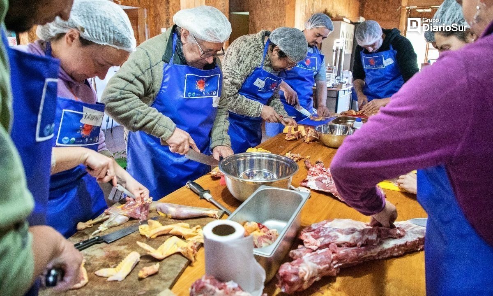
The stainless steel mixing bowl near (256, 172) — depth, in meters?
1.635 meters from the camera.

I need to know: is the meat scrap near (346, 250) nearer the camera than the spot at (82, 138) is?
yes

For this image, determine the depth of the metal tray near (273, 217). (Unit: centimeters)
128.0 centimeters, roughly.

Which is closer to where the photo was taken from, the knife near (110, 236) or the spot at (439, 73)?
I'd say the spot at (439, 73).

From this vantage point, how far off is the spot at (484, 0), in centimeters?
It's 79.7 centimeters away.

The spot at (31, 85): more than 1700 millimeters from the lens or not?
no

